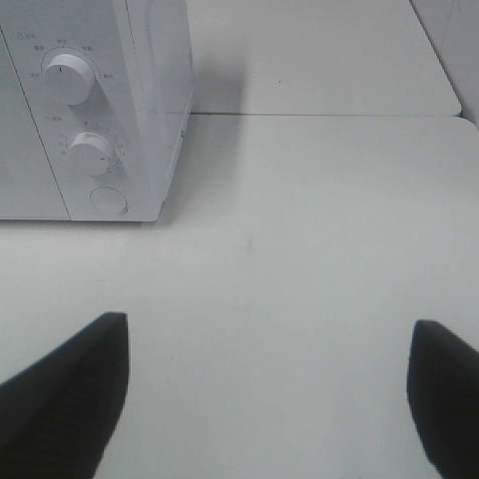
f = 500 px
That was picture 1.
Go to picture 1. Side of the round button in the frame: left.
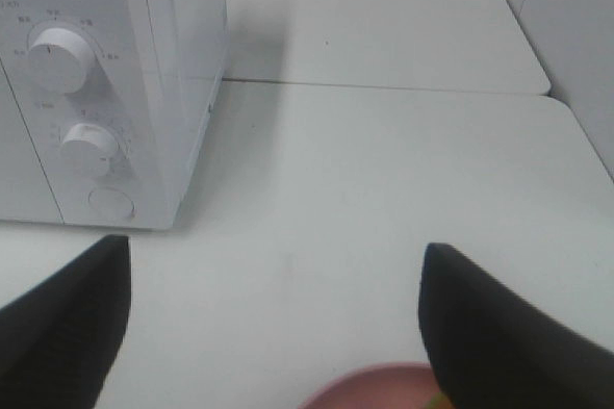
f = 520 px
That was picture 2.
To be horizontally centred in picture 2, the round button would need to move right.
